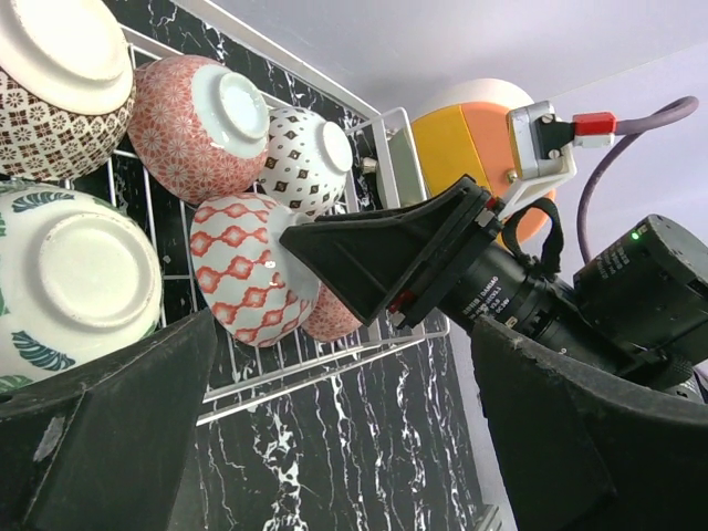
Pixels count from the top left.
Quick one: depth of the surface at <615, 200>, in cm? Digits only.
74.8
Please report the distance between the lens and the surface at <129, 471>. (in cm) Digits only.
9.3
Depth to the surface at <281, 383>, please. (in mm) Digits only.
423
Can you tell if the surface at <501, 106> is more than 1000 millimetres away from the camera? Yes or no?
no
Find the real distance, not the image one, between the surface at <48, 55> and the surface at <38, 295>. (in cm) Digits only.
10.8
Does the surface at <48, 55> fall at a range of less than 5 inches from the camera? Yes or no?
no
